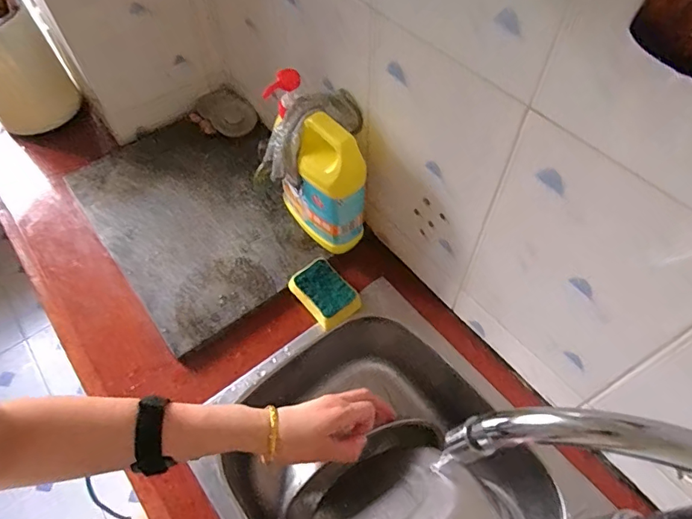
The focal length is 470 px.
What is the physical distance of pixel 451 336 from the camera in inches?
28.02

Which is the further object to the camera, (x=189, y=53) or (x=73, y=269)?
(x=189, y=53)

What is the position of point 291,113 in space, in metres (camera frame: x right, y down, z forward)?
(-0.070, -0.186, 0.598)

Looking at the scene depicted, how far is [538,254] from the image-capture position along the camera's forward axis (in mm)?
490

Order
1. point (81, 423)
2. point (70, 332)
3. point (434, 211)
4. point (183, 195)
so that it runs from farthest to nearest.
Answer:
point (183, 195)
point (70, 332)
point (434, 211)
point (81, 423)

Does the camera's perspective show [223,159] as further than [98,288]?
Yes

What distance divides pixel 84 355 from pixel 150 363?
0.326 ft

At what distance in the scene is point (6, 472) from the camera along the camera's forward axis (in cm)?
35.9

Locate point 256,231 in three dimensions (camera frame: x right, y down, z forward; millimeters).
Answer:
(-143, -45, 755)

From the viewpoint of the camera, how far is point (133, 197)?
80.7cm

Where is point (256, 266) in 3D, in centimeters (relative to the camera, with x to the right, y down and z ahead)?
(-13.7, 1.0, 71.8)

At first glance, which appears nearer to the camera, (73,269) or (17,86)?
(73,269)

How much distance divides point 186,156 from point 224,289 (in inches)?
11.62

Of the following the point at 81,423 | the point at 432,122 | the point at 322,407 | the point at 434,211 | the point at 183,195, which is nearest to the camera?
the point at 81,423

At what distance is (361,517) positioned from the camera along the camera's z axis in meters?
0.44

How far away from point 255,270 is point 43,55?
513mm

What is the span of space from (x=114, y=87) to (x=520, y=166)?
0.75 metres

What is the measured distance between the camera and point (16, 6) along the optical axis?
29.55 inches

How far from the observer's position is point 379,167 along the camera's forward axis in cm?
65.1

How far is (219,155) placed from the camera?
847 mm

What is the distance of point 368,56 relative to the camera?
0.55 m

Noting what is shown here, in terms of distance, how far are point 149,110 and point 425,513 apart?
84.4 cm

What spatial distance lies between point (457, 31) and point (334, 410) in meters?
0.37
